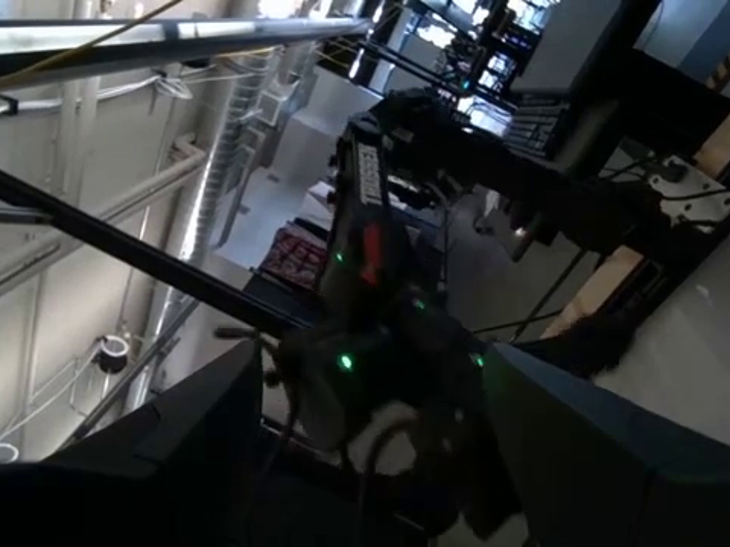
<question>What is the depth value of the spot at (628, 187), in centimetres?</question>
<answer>60.6cm</answer>
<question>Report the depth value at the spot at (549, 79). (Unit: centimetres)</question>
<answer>106.7cm</answer>
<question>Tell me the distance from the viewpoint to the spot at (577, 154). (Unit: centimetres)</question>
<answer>96.6cm</answer>
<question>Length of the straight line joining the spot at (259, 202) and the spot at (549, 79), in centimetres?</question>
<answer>481.8cm</answer>
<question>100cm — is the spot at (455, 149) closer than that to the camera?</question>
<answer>yes</answer>
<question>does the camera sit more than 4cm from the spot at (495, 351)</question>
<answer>yes</answer>
